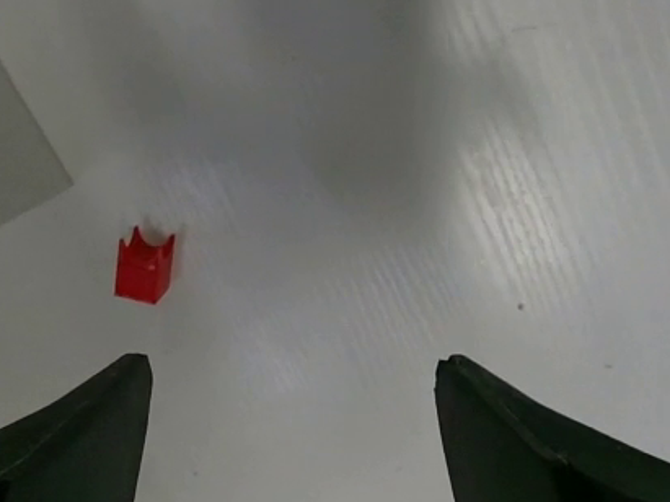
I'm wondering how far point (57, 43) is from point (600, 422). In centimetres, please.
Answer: About 24.1 centimetres, straight-line.
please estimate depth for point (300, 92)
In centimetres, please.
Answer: 21.5 centimetres.
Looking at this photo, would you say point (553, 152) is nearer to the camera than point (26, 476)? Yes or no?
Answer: No.
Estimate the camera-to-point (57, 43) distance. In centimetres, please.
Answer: I'd estimate 21.5 centimetres.
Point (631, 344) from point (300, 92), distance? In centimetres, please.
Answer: I get 14.9 centimetres.
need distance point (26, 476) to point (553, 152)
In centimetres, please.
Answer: That's roughly 18.5 centimetres.
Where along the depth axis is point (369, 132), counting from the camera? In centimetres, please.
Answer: 21.8 centimetres.
